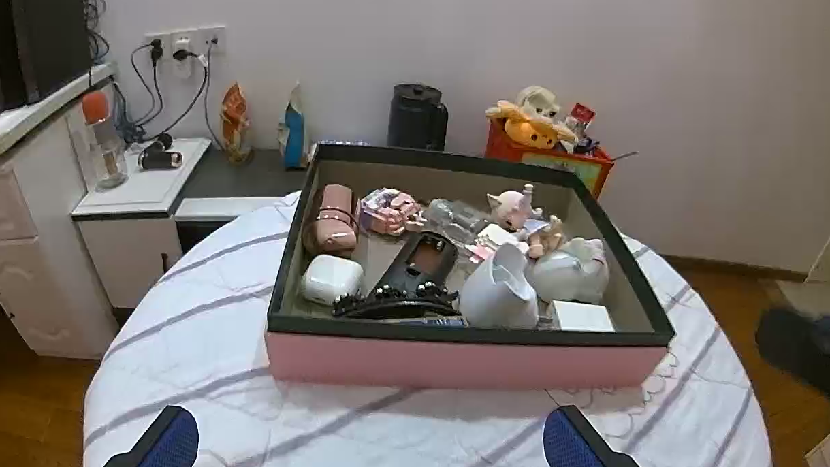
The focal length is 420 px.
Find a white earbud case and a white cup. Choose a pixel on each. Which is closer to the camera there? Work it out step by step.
White earbud case: pixel (333, 280), depth ≈ 30.8 cm
White cup: pixel (500, 293), depth ≈ 26.5 cm
Depths: 26.5 < 30.8
Closer to the camera: white cup
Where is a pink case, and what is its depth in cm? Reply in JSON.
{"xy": [334, 229], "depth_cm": 32.8}
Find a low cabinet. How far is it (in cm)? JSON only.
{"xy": [139, 195], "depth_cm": 91.8}
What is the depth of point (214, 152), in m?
1.156
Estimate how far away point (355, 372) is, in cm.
25.9
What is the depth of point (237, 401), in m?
0.251
